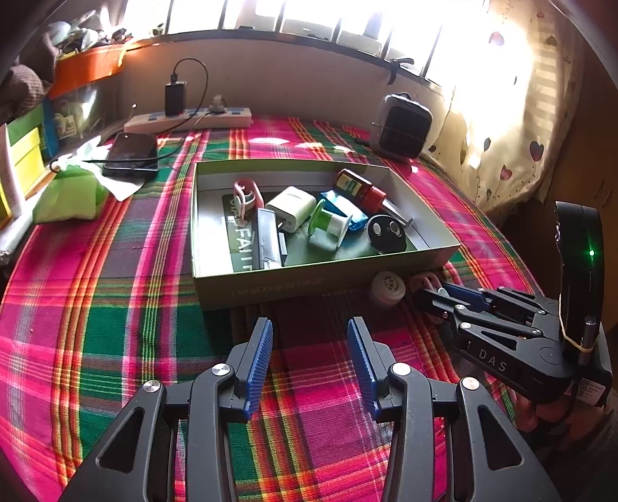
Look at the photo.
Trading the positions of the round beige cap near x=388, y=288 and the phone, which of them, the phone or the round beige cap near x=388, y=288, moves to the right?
the phone
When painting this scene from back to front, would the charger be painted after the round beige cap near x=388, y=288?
no
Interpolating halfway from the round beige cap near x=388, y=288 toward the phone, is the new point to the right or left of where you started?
left
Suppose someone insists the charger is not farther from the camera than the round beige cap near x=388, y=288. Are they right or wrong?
wrong
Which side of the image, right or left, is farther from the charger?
right
